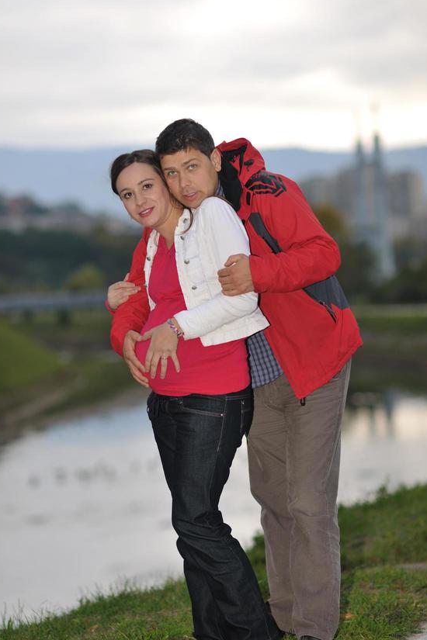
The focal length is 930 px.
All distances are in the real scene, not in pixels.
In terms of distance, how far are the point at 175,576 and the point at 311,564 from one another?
233 inches

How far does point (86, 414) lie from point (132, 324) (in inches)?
1147

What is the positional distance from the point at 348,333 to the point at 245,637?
1.37m

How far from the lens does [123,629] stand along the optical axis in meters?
4.75

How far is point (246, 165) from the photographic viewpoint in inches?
153

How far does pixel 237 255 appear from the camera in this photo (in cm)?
362

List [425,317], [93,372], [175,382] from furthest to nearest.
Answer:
[425,317] → [93,372] → [175,382]

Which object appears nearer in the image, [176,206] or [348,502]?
[176,206]

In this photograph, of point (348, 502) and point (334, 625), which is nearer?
point (334, 625)

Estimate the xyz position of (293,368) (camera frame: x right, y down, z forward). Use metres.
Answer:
(0.34, 0.21, 3.90)

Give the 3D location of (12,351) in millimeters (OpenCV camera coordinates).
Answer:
(-10292, 1593, 47486)

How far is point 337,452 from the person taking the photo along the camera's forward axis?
4.06 m

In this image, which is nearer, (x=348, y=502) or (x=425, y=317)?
(x=348, y=502)

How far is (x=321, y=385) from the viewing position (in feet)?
12.9

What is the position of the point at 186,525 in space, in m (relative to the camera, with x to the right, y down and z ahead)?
(-0.11, 0.85, 3.80)

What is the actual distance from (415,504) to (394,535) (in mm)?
1812

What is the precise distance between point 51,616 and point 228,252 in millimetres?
3421

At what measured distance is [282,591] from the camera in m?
4.30

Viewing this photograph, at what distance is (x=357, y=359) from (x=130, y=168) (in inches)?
2002

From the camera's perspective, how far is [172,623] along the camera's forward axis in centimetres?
475

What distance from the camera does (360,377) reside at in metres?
43.8

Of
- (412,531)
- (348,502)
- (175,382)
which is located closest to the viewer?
(175,382)

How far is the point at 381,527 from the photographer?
8.24 m
